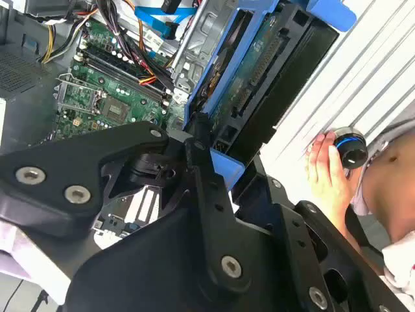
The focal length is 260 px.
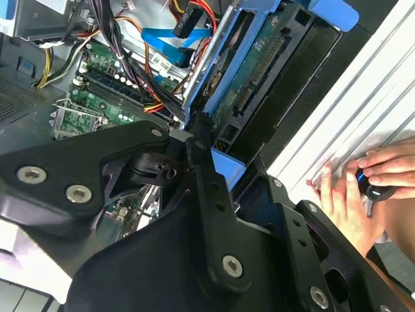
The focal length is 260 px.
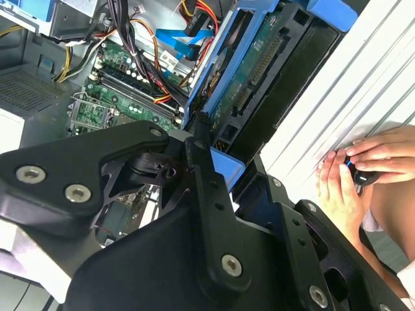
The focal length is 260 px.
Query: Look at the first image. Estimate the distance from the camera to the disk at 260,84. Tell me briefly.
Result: Somewhere near 110 mm.
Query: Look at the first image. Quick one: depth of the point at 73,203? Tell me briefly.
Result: It's roughly 63 mm from the lens.
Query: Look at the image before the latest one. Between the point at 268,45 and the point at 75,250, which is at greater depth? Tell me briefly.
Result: The point at 268,45, I'd say.
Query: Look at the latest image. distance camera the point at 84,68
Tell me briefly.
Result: 407 mm or so.
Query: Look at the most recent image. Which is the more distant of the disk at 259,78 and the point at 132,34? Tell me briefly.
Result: The point at 132,34 is farther.
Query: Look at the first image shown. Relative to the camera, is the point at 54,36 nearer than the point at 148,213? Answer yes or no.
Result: yes
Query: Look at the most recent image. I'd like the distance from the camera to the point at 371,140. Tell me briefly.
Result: It's about 440 mm away.
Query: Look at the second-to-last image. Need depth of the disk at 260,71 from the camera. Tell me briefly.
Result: 115 mm or so.
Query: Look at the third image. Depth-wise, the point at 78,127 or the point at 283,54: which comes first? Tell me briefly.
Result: The nearer one is the point at 283,54.
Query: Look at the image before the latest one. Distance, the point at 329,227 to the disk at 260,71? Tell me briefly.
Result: My estimate is 73 mm.
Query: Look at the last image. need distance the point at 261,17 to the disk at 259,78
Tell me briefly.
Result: About 28 mm.
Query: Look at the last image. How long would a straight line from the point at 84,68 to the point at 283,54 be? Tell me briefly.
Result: Looks like 390 mm.
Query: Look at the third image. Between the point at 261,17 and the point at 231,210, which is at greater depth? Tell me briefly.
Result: The point at 261,17 is the more distant one.
